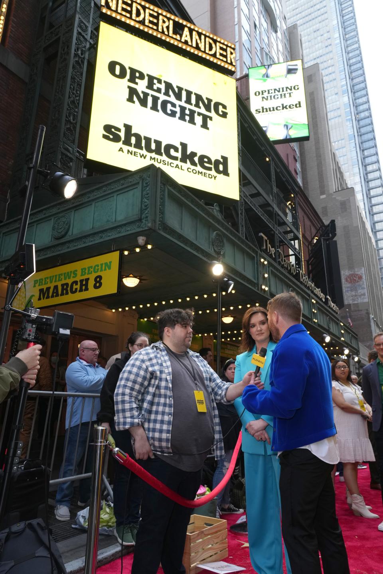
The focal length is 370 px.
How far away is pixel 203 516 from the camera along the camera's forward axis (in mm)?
3938

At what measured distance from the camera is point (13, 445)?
2586 mm

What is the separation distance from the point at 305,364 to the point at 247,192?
19432 millimetres

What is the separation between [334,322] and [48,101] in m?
20.0

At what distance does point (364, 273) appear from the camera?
5300 centimetres

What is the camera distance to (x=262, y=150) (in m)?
22.1

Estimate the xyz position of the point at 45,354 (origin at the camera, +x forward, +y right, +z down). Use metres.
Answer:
(11.34, -4.47, 2.08)

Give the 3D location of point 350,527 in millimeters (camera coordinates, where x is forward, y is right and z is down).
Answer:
(4836, 2070, 3143)

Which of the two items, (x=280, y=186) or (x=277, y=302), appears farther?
(x=280, y=186)

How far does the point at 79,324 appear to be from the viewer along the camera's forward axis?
12.4 metres

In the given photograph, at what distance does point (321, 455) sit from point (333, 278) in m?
31.2

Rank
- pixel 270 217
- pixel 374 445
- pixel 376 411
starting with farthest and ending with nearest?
pixel 270 217
pixel 374 445
pixel 376 411

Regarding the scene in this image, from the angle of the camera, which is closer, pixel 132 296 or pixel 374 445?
pixel 374 445

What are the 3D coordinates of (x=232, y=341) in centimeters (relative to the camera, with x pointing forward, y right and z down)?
(2011, 222, 298)

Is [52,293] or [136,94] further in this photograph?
[136,94]

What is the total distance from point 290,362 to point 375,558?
2.84m

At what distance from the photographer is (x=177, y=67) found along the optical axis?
14.7 metres

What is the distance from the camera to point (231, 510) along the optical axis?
5527 millimetres

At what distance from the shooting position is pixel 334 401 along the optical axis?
6102mm

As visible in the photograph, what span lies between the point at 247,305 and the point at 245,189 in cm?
939

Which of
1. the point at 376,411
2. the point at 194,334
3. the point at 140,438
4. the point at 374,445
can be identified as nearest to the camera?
the point at 140,438

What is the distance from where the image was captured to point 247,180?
66.2 ft

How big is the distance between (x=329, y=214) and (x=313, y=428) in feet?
200
